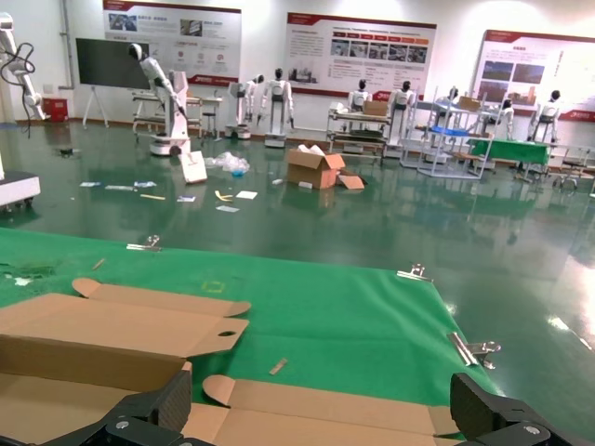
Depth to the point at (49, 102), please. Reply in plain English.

The distance from the camera to the point at (49, 102) is 6.16 m.

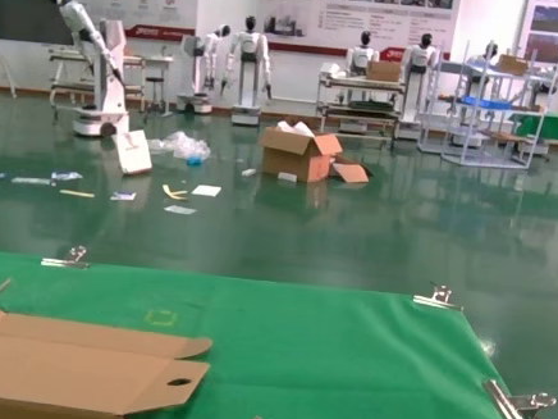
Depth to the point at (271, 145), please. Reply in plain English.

The distance from the camera to the point at (271, 145) is 4.34 m.

